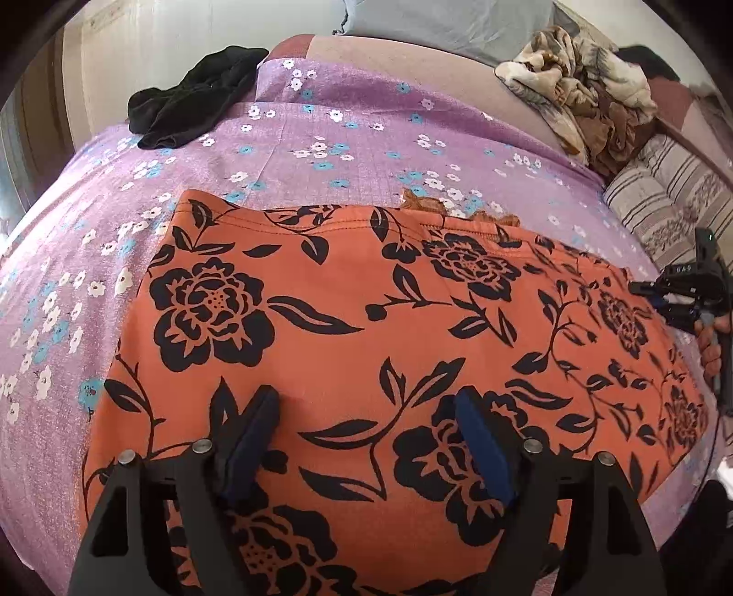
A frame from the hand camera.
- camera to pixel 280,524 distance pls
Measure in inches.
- Looks like 3.2 in.
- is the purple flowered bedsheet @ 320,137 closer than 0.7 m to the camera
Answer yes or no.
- Yes
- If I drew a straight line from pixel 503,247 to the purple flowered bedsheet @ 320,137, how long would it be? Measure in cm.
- 31.1 cm
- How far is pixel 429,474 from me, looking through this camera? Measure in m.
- That's 0.102 m.
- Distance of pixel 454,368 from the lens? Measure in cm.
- Looks like 14.0 cm.
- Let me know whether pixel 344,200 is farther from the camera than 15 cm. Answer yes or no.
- Yes
